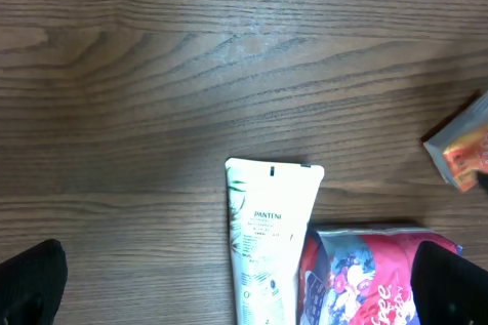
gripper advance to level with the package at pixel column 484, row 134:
16.7 cm.
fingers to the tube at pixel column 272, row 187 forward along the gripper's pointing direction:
14.5 cm.
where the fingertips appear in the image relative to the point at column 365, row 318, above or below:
Above.
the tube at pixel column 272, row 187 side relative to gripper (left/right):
Right.
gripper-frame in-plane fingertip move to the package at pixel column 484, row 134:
Right: 19.9 cm / down: 3.8 cm.
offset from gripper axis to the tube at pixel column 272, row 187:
Right: 3.0 cm / down: 7.3 cm.
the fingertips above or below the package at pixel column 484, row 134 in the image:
Below.
